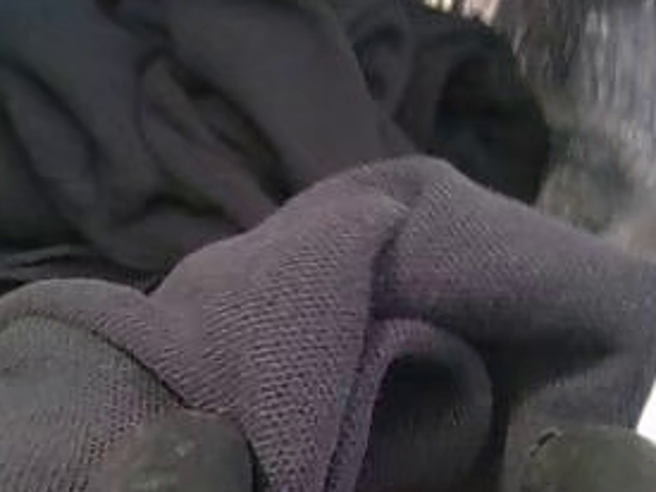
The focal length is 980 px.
Depth reading at the dark grey garment at <323, 369> (cm)? No need to be exact.
Answer:
10
Depth reading at the spot at <189, 187> (cm)? No need to be exact.
Answer:
24
Depth reading at the spot at <239, 216> (cm)? No need to be exact.
Answer:
24
Depth reading at the spot at <576, 428> (cm)? No need to be exact.
Answer:
10
